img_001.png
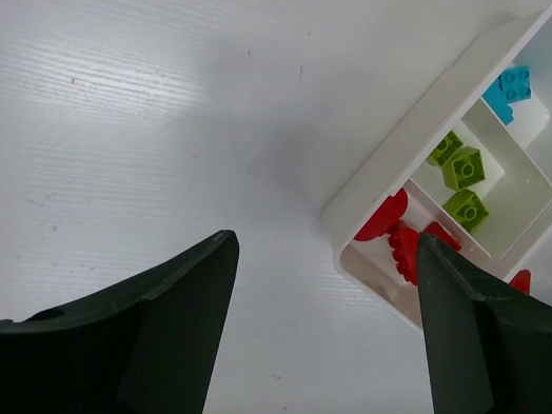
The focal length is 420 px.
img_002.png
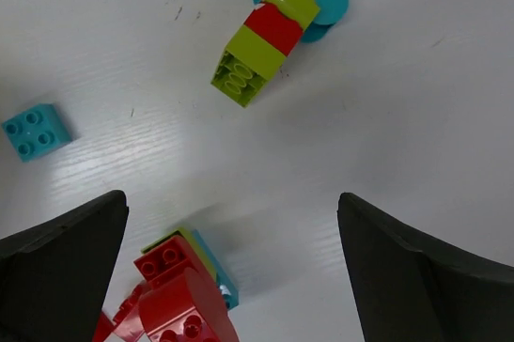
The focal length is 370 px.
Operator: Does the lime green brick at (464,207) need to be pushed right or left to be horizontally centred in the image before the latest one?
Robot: Left.
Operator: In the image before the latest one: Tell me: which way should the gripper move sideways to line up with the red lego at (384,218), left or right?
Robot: Right.
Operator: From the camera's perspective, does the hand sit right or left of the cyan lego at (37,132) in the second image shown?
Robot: Right.
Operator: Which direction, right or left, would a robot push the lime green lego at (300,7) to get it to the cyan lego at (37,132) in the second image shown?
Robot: Left.
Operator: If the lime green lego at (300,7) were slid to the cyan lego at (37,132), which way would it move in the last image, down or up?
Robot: Down.
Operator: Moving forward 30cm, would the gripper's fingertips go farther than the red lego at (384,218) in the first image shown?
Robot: Yep.
